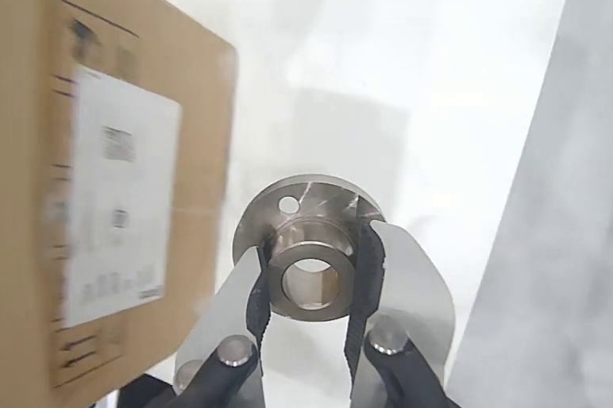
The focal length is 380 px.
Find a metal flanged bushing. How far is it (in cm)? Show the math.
Position in the image: (306, 222)
Endpoints: (277, 312), (328, 176)
Size in pixels = √((328 - 277)² + (312 - 176)²) = 145 px
True size ≈ 5.2 cm
Distance = focal length · true size / size in pixels = 380 · 5.2 / 145 = 13.6 cm
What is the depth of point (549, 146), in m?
0.719
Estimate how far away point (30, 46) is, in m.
0.143
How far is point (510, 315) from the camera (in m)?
0.793
